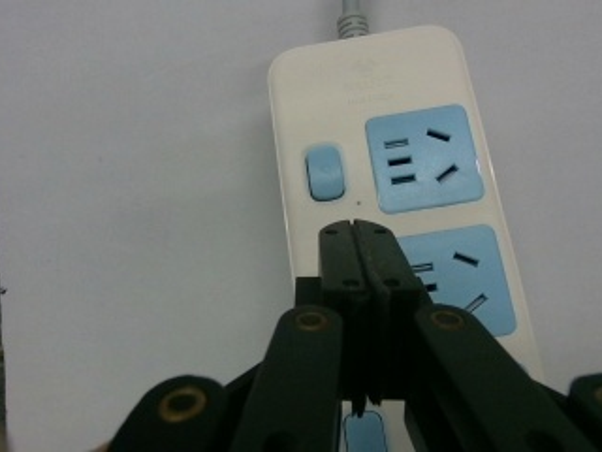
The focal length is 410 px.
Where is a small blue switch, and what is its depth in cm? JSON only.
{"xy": [324, 161], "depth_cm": 13.7}
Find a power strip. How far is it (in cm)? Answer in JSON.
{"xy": [384, 162], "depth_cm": 13.6}
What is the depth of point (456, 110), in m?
0.137
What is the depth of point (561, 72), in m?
0.169
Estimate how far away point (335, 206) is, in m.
0.135
